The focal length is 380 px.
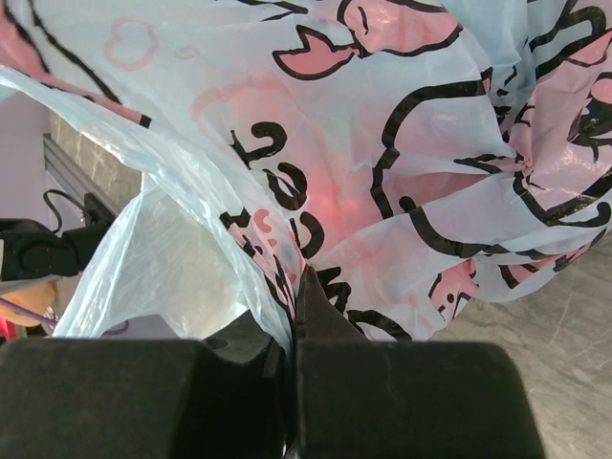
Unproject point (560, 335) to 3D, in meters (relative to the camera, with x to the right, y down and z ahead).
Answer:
(0.138, 0.060, 0.208)

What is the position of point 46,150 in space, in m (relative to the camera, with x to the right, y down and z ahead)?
(-0.501, -0.145, 0.698)

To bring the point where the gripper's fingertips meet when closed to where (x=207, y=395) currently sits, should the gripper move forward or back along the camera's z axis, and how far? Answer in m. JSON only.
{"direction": "back", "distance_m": 0.111}

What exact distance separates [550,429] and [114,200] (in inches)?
22.72

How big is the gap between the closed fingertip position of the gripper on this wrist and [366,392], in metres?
0.119

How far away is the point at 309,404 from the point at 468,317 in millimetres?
237

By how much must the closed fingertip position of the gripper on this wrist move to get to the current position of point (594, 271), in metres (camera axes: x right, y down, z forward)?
(0.150, 0.004, 0.042)

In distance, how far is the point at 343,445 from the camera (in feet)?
0.094

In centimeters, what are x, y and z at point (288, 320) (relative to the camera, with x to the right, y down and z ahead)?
(-0.6, 2.2, 9.1)

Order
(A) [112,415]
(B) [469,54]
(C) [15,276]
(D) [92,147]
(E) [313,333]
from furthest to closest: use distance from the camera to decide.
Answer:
(D) [92,147] > (C) [15,276] > (B) [469,54] > (E) [313,333] > (A) [112,415]

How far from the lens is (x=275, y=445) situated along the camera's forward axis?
7.5 centimetres

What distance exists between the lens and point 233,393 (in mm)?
48

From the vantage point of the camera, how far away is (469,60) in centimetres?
15.9

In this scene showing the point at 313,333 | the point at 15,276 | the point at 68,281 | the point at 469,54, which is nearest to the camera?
the point at 313,333

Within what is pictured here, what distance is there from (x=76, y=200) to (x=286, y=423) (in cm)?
71.4

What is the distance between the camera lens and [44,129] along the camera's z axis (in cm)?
68.4

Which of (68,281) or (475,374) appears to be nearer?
(475,374)

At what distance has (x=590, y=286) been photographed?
0.636 feet

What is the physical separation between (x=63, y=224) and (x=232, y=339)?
0.819m

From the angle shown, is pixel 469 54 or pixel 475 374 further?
pixel 469 54

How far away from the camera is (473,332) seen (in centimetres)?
24.1

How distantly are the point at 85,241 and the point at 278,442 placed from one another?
0.542 metres

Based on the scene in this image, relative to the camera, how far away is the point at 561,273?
0.201 meters

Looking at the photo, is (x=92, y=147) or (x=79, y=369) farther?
(x=92, y=147)

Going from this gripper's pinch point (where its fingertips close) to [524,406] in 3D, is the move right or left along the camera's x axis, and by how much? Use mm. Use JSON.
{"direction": "right", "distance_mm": 23}

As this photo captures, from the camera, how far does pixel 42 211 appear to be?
0.761 meters

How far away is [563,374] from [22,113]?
0.830 m
